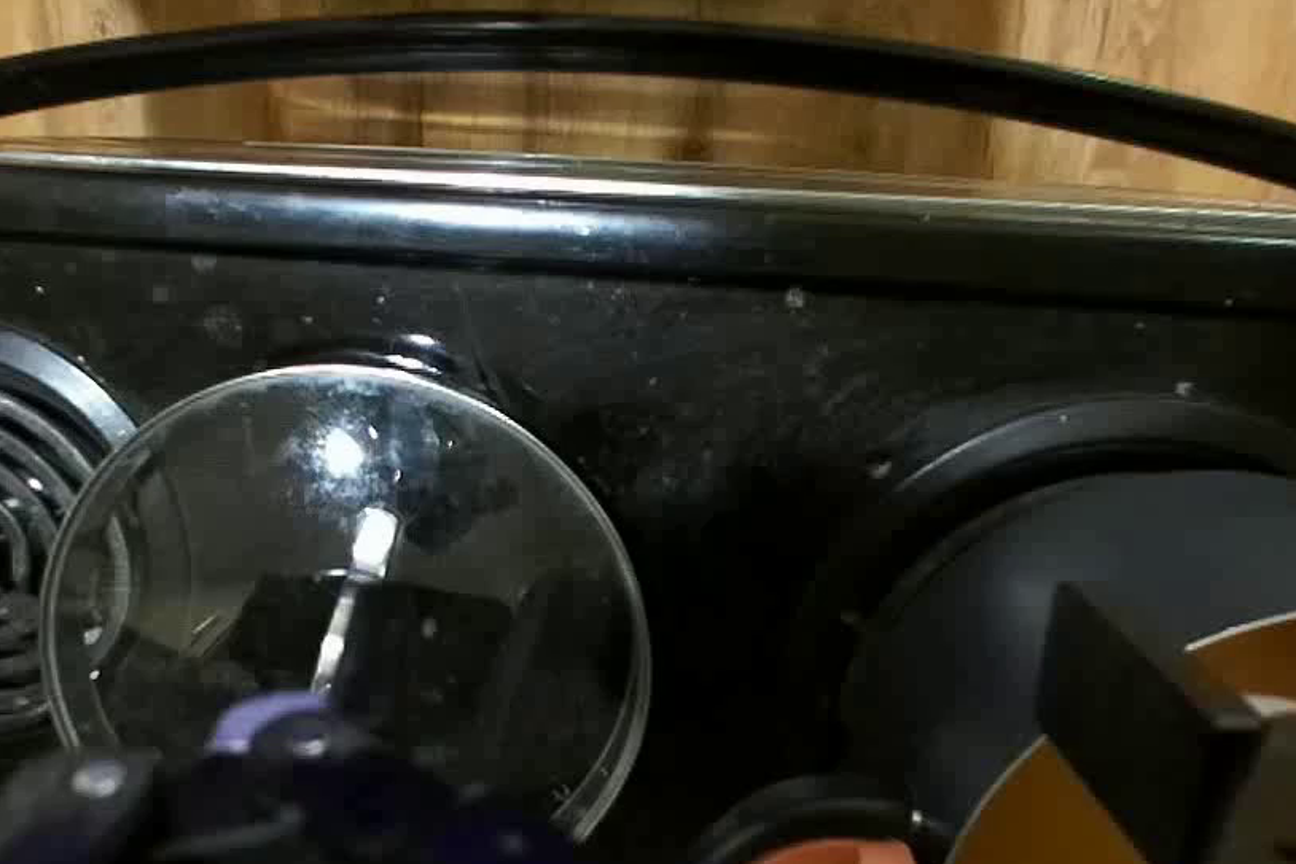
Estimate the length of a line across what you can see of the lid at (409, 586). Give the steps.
Physical span ≈ 22.4 cm
Edge pixels: (63, 526), (644, 628)
Span in the image = √((644 - 63)² + (628 - 526)²) = 590 px
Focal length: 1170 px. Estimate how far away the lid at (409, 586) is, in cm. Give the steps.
Depth = focal length · physical span / span in the image = 1170 · 22.4 / 590 = 44.4 cm
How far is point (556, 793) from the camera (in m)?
0.469
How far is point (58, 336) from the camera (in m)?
0.441
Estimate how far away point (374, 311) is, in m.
0.427
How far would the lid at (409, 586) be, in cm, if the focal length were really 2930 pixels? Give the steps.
Depth = focal length · physical span / span in the image = 2930 · 22.4 / 590 = 111.2 cm
